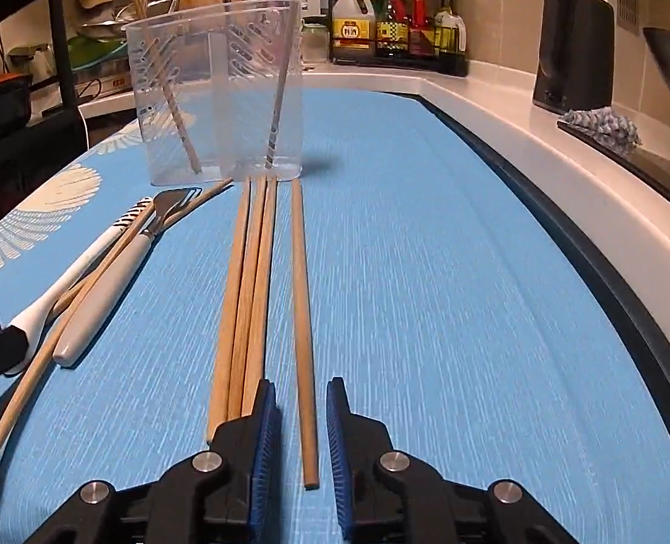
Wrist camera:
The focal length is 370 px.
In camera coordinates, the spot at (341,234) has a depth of 0.22 metres.
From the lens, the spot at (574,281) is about 0.19 metres away.
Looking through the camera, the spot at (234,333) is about 0.15 metres away.
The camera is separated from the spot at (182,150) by 0.29 metres.
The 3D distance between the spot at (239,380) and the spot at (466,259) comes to 0.14 metres.
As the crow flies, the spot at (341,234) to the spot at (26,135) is 0.78 metres.
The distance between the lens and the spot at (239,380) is 0.13 metres.
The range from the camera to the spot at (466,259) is 0.21 metres.
